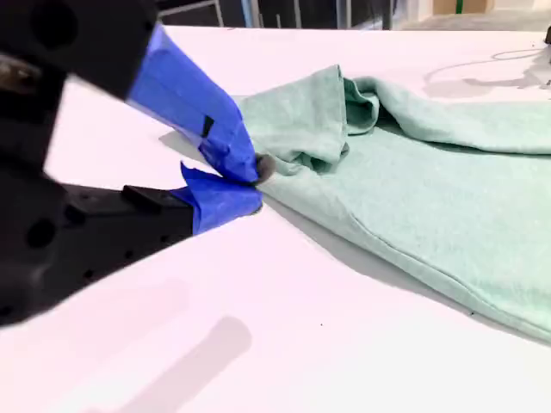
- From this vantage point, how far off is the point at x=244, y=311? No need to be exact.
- 0.17 m
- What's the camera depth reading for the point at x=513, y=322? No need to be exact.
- 0.16 m
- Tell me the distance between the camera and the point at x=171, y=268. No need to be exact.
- 0.20 m
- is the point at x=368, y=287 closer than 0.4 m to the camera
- Yes
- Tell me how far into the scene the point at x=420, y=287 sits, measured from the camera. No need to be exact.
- 0.18 m
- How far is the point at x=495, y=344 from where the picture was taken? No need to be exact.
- 0.15 m
